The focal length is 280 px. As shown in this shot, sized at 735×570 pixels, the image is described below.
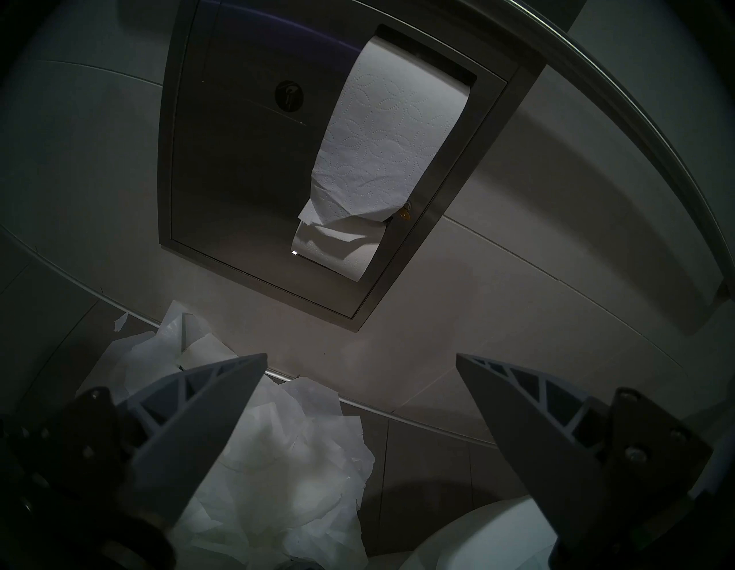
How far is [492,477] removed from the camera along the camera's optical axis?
2.586ft

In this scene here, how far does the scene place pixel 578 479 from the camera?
51 mm

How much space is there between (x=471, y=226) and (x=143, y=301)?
0.77 metres

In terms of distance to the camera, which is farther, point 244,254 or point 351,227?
point 244,254

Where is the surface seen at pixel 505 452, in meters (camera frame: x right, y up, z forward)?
(0.045, -0.053, 0.079)

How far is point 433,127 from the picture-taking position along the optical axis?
28.0cm

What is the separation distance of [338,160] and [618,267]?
1.608 ft

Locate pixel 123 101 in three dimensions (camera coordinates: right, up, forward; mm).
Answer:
(-370, 281, 340)

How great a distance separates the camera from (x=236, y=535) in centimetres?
40.4

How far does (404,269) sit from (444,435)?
643mm

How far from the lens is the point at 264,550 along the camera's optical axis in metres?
0.40

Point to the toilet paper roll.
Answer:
(378,151)

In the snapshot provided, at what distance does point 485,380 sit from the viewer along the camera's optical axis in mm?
91

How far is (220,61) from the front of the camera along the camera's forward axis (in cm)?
30.0

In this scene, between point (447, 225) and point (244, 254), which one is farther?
point (244, 254)

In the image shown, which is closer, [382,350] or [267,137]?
[267,137]

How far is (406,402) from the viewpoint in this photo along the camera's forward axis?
0.77m

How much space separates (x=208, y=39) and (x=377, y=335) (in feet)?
1.87
